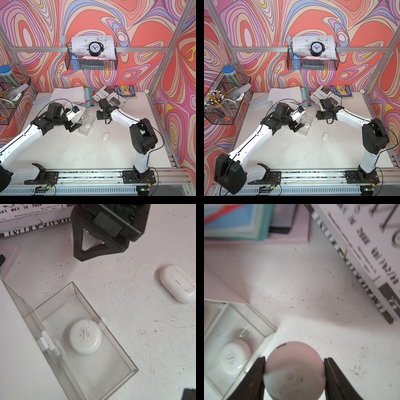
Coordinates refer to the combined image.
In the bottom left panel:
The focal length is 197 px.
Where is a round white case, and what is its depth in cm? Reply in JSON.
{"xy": [84, 337], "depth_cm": 29.2}
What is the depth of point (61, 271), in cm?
36.4
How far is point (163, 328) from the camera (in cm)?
30.5
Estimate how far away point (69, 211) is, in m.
0.383
